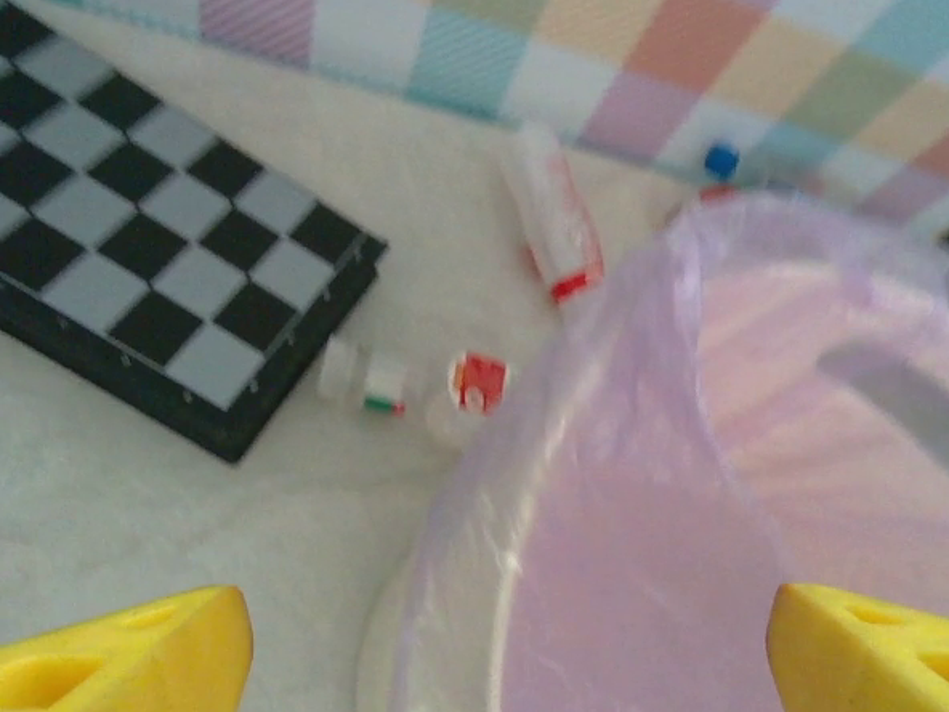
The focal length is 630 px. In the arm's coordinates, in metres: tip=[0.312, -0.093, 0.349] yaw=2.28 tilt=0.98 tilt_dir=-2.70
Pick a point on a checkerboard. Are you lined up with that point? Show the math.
Checkerboard: pixel (145, 299)
Going straight down, the gripper lands at: (434, 639)
Error right in the picture ≈ -0.120 m
Error up in the picture ≈ 0.204 m
Picture right, in the arm's axes = (cos(yaw), sin(yaw)) = (cos(2.28), sin(2.28)) = (-0.651, 0.759)
Picture up, in the arm's axes = (-sin(yaw), cos(yaw)) = (-0.759, -0.651)
Move = error right × picture right + error up × picture up = -0.120 × (-0.651, 0.759) + 0.204 × (-0.759, -0.651) = (-0.077, -0.224) m
Target = tip + move = (0.312, -0.093) + (-0.077, -0.224) = (0.235, -0.317) m
Distance to move = √((-0.077)² + (-0.224)²) = 0.237 m
Lined up (within 0.02 m)? 0.237 ≥ 0.02, so no
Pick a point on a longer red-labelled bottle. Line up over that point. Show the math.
Longer red-labelled bottle: pixel (545, 218)
Going straight down, the gripper lands at: (434, 639)
Error right in the picture ≈ 0.140 m
Error up in the picture ≈ 0.333 m
Picture right, in the arm's axes = (cos(yaw), sin(yaw)) = (cos(2.28), sin(2.28)) = (-0.651, 0.759)
Picture up, in the arm's axes = (-sin(yaw), cos(yaw)) = (-0.759, -0.651)
Move = error right × picture right + error up × picture up = 0.140 × (-0.651, 0.759) + 0.333 × (-0.759, -0.651) = (-0.344, -0.111) m
Target = tip + move = (0.312, -0.093) + (-0.344, -0.111) = (-0.032, -0.204) m
Distance to move = √((-0.344)² + (-0.111)²) = 0.361 m
Lined up already (within 0.02 m)? 0.361 ≥ 0.02, so no
